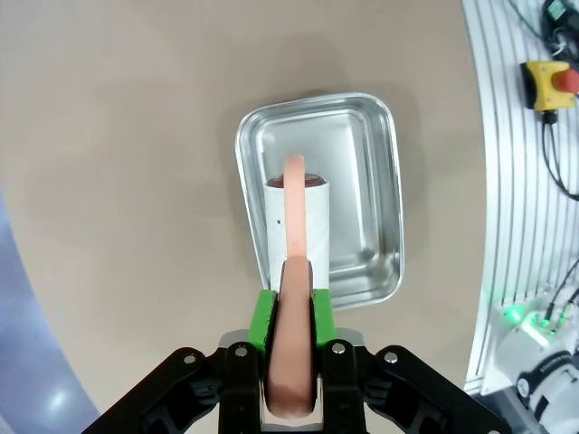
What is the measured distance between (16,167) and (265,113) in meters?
0.333

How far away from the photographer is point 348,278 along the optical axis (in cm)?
32.9

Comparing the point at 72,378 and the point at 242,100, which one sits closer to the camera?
the point at 242,100

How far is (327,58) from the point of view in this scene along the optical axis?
0.281 metres

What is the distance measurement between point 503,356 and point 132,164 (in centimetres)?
70.6

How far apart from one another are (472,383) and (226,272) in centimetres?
60.2

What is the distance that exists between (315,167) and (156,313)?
0.248 m

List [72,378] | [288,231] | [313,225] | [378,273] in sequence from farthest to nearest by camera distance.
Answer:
[72,378], [378,273], [313,225], [288,231]

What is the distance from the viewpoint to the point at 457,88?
0.284 meters

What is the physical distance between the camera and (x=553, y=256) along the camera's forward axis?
1.614ft

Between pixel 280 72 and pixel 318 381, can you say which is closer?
pixel 318 381

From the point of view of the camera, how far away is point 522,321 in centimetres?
50.8

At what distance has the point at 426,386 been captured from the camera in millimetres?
84

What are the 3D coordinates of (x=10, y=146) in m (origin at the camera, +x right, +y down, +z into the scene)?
(-0.355, -0.097, 0.304)

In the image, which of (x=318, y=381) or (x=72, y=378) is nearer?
(x=318, y=381)

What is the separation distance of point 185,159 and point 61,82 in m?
0.183

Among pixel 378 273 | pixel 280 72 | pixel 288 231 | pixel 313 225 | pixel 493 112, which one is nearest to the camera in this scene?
pixel 288 231

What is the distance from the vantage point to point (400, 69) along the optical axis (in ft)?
0.923

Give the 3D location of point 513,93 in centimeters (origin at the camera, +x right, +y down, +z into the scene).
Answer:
(36.3, -20.7, 41.4)

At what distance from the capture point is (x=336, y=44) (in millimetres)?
277

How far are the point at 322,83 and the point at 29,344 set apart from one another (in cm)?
220.6

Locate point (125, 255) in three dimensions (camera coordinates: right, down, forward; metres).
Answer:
(-0.184, 0.038, 0.341)

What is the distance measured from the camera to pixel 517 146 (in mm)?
438
